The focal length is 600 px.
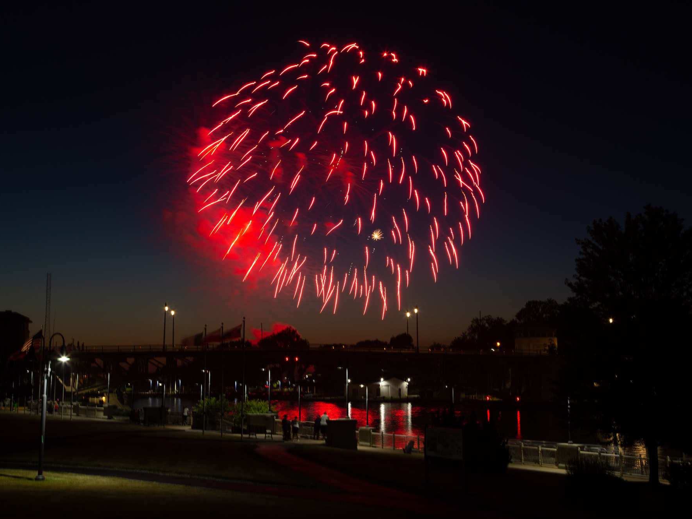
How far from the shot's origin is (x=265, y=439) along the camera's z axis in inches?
1303

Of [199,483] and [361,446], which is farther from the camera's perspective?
[361,446]

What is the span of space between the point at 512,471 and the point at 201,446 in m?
13.6

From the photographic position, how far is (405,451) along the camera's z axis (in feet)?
96.0

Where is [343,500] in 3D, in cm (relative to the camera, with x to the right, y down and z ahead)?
(-7, 610, 1515)

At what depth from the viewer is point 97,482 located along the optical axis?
16.8 meters

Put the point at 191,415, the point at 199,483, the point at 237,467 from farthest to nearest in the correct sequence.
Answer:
the point at 191,415 > the point at 237,467 > the point at 199,483

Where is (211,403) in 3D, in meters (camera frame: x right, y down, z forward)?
(-9.83, 10.50, 43.74)

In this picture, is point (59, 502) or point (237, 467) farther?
point (237, 467)

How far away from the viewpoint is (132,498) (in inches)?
567

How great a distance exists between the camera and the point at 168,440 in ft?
99.1

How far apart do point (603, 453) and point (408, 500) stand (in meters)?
15.0

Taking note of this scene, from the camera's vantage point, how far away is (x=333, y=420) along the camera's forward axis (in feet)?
95.4

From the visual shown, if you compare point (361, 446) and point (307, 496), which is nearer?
point (307, 496)

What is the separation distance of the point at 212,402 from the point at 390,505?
3132 cm

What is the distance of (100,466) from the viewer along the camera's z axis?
20.5 metres

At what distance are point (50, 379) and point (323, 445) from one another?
53.3m

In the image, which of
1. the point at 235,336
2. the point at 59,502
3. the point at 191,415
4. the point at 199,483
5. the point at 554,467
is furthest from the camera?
the point at 235,336

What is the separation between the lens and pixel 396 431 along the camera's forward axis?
3020 inches

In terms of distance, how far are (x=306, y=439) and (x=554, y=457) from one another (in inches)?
550

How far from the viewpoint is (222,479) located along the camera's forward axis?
18247 millimetres

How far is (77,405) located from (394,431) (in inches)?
1463

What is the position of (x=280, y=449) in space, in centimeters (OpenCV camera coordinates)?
(-294, 850, 2675)
